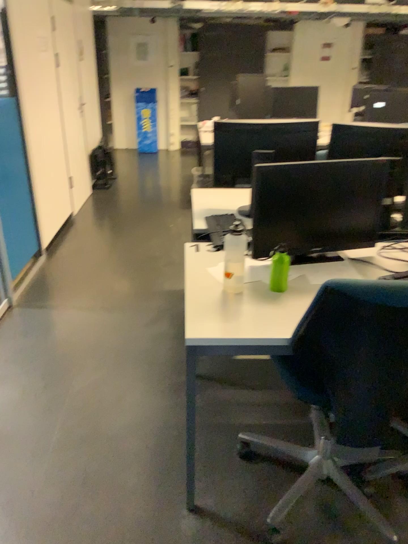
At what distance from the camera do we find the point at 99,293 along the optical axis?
10.4ft

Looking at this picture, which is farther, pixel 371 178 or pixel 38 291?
pixel 38 291

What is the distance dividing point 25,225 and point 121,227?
1278mm

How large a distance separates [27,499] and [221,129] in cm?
188

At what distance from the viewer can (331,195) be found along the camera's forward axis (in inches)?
71.5

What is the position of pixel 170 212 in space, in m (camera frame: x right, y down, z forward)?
(-0.36, -0.59, 4.94)

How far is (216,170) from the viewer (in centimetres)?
243

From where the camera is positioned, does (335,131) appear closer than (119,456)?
No

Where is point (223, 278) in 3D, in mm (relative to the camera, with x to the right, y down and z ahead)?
(74, 46, 1680)

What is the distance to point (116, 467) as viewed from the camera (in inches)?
70.8

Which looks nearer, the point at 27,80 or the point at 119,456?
the point at 119,456

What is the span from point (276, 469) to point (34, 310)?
1.89 m

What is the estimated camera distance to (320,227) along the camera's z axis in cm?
186

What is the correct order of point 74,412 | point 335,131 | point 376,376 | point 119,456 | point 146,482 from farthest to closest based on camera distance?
point 335,131 > point 74,412 > point 119,456 > point 146,482 > point 376,376

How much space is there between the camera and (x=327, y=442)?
143 cm

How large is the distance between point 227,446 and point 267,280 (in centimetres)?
77

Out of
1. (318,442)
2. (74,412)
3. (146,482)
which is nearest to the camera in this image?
(318,442)

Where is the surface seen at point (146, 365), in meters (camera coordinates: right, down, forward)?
(-0.30, 0.53, 2.42)

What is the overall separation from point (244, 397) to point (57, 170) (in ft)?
9.70

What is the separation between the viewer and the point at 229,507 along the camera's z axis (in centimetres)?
163

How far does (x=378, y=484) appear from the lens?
170cm

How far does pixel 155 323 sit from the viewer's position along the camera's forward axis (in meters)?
2.83

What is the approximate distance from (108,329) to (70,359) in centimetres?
35
